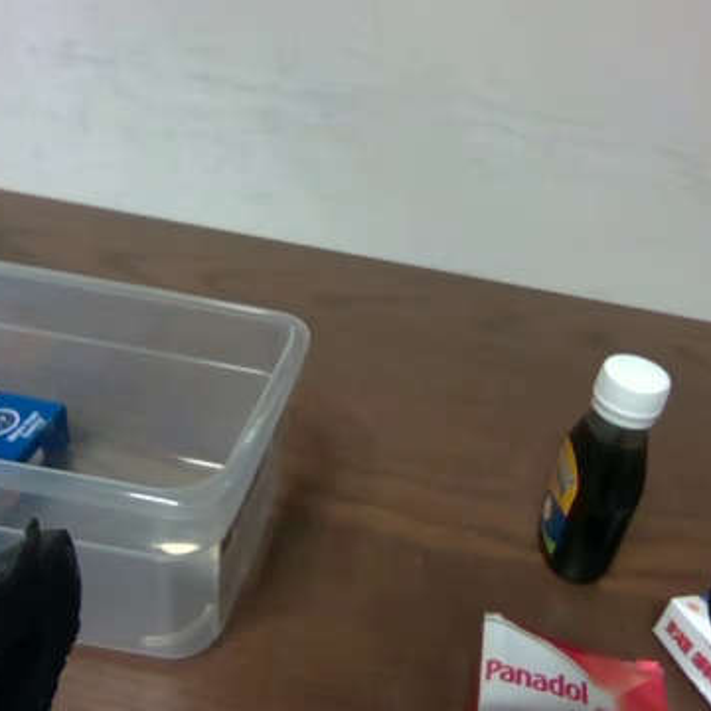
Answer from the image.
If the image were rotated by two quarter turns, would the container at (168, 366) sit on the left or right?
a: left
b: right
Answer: b
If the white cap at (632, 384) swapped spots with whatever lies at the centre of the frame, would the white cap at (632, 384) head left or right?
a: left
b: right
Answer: a
